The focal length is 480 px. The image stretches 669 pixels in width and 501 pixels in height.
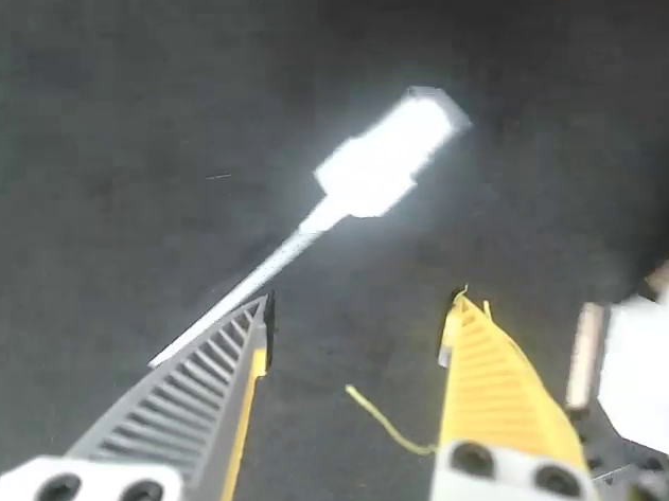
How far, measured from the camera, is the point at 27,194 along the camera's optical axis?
0.205m

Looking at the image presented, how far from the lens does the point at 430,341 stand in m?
0.202

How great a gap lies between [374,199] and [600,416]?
13.0 cm

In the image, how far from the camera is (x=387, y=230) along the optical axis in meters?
0.186

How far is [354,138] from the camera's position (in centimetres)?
17.4

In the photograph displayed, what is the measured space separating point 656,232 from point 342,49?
0.127 m

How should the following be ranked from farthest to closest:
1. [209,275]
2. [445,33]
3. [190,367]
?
[209,275]
[445,33]
[190,367]

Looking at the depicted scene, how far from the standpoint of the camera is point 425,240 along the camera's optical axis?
186mm

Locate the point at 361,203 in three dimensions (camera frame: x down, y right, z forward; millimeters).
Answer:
(-18, 10, 184)

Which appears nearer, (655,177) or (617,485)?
(655,177)

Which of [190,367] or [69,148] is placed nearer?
[190,367]

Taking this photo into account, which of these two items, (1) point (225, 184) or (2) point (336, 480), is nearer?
(1) point (225, 184)

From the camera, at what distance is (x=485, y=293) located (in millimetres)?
191

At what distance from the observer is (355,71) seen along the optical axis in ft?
0.545

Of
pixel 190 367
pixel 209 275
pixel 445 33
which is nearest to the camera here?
pixel 190 367

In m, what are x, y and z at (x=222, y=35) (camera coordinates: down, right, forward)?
(-0.076, -0.040, 0.168)

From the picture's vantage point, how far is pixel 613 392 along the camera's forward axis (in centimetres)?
19.7

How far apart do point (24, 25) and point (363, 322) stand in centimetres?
17.5

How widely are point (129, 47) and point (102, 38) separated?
0.036 feet

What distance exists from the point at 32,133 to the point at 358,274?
14.5cm

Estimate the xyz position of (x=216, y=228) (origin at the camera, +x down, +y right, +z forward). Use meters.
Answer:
(-0.009, -0.049, 0.197)

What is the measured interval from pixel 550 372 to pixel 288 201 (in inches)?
4.99

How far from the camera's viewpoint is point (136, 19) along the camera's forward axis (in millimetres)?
171
